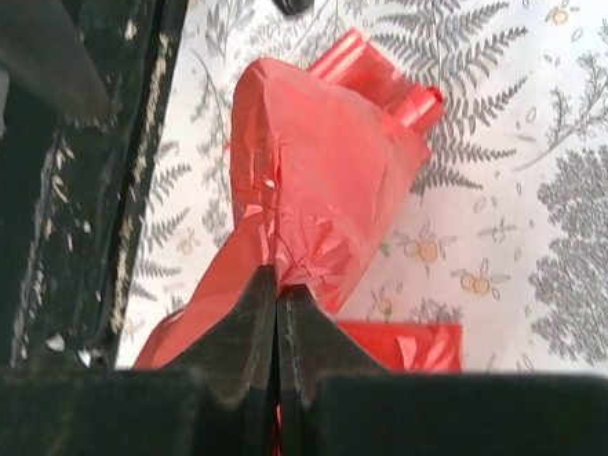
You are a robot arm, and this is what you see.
Prompt: please estimate depth for the spot at (124, 141)
Answer in centimeters.
Response: 39.5 centimeters

Prompt: Camera distance of the spot at (156, 261)? Answer in centimeters.
Response: 38.2 centimeters

Prompt: Which object lies further away from the lens, the spot at (425, 294) or the spot at (99, 354)?
Response: the spot at (99, 354)

Prompt: What's the z-distance of the spot at (128, 221) from the camera? Answer in centimeters.
Response: 39.7 centimeters

Prompt: Give the depth of the spot at (7, 90) relative to the camera. Answer in centimeters.
Response: 41.7 centimeters

Prompt: Please report the distance between the lens and the spot at (104, 135). Answer in centimeters.
Response: 39.9 centimeters

Prompt: What's the spatial distance between the spot at (156, 261) and the spot at (7, 90)? Answer in centimeters.
Response: 19.1 centimeters

